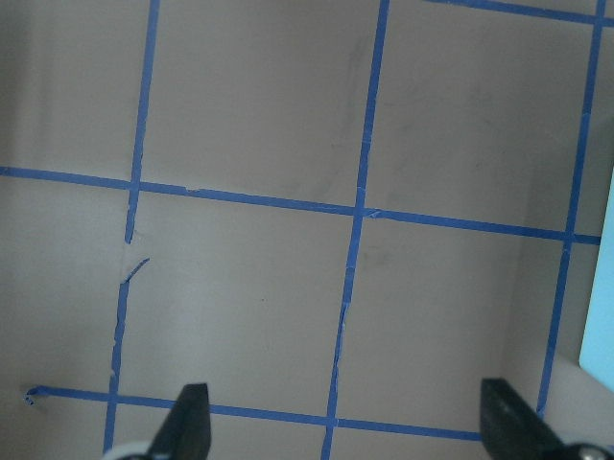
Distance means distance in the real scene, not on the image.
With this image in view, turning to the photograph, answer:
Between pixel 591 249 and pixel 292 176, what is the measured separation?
0.344 m

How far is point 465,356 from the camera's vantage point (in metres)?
0.502

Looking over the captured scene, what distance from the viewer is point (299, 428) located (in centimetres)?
50.4

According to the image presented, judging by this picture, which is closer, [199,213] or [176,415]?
[176,415]

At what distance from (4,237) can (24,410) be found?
196mm

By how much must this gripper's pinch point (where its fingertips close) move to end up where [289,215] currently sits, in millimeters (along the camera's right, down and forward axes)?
(-33, -74, 328)

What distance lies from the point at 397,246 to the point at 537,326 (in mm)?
183

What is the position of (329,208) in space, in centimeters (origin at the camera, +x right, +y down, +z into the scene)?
(2.3, -2.4, 48.9)

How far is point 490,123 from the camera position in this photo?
486 millimetres

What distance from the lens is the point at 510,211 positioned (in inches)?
19.39

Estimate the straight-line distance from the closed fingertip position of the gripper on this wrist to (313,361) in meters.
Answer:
0.351

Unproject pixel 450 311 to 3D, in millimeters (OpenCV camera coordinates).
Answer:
(158, 91, 498)

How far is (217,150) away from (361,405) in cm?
32.6

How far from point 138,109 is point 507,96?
39.9cm

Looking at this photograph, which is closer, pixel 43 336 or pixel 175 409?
pixel 175 409

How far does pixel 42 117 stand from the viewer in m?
0.477

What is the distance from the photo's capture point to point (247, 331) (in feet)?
1.626

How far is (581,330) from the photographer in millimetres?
503

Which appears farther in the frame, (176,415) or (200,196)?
(200,196)

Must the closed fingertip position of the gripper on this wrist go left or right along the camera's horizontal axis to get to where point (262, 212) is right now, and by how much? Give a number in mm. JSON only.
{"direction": "left", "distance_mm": 63}

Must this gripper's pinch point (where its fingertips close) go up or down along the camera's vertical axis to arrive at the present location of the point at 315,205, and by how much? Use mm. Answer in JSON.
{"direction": "up", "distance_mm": 85}

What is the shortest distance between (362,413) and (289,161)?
294mm

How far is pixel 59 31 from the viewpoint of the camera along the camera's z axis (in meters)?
0.472

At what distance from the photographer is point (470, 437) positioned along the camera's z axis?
0.508 m

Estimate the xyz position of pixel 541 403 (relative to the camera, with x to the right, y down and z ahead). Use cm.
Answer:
(26.5, 19.9, 50.7)
